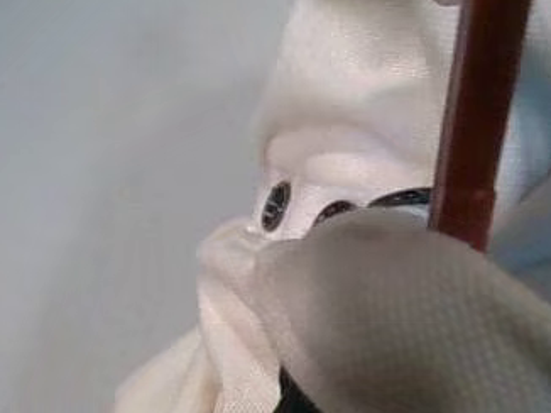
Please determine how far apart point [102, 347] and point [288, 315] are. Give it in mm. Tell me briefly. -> Point [288, 315] lies at a distance from point [102, 347] of about 198 mm.
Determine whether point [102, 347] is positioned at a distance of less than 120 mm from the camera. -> no
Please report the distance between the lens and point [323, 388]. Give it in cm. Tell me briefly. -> The distance between the lens and point [323, 388] is 6.2 cm.
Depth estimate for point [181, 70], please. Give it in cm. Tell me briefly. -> The range from the camera to point [181, 70] is 31.3 cm.
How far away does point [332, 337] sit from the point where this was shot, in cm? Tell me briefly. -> From the viewpoint of this photo, point [332, 337] is 6.1 cm away.
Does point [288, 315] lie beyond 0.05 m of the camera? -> yes
